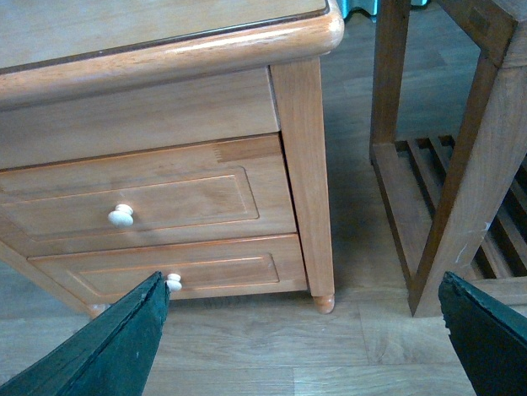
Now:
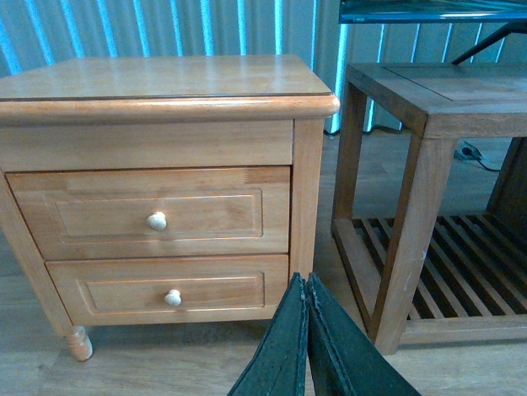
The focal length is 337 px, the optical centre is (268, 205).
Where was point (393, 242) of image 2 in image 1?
[442, 210]
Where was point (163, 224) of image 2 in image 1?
[128, 220]
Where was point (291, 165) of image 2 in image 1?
[279, 133]
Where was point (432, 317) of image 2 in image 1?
[494, 276]
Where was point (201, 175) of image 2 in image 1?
[156, 158]
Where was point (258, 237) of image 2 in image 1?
[254, 219]
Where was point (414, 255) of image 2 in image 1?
[472, 227]
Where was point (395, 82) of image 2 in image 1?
out of view
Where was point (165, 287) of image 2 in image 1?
[162, 272]
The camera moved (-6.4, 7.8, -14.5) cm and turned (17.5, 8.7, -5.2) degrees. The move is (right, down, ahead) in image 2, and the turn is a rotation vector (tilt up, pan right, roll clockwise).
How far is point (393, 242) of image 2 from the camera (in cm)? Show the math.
Match in image 1: (442, 210)
Lens distortion: small
Without the rotation = (442, 210) rotated by (-17.5, -8.7, 5.2) degrees = (383, 327)
Disparity in y = 327 - 242 = 85 px
Pixels from centre = 327 - 205 = 122 px
Depth = (focal length · move down - pixels from centre · move ahead) / disparity = (337 · 7.8 - 122 · (-14.5)) / 85 = (2628.6 - (-1769)) / 85 = 4397.6 / 85 = 51.7 cm
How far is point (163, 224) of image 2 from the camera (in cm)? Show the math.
Match in image 1: (128, 220)
Lens distortion: small
Without the rotation = (128, 220) rotated by (-17.5, -8.7, 5.2) degrees = (46, 316)
Disparity in x = 46 - 163 = -117 px
Pixels from centre = 46 - 268 = -222 px
Depth = (focal length · move right - pixels from centre · move ahead) / disparity = (337 · (-6.4) - (-222) · (-14.5)) / (-117) = (-2156.8 - 3219) / (-117) = -5375.8 / (-117) = 45.9 cm
